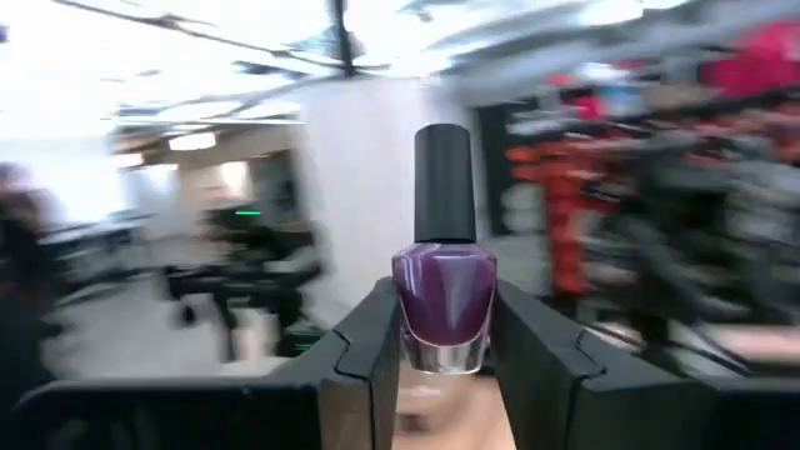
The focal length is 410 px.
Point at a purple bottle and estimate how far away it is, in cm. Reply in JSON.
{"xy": [443, 269], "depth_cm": 9.3}
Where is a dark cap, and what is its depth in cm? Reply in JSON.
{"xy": [443, 158], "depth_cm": 9.9}
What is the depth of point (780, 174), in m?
1.649
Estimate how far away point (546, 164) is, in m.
2.461
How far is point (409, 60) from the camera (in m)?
4.305
